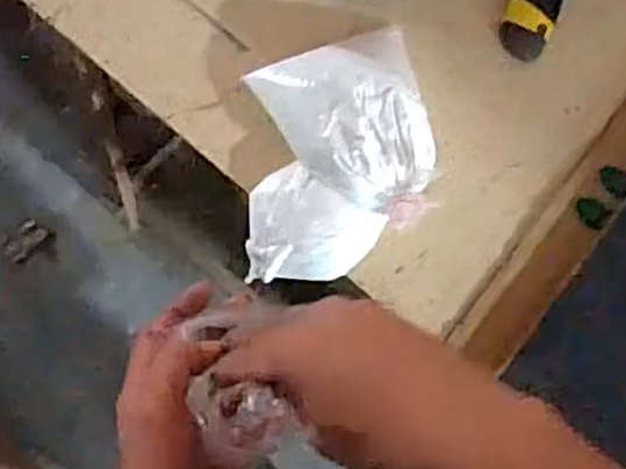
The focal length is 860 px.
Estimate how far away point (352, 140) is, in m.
0.60
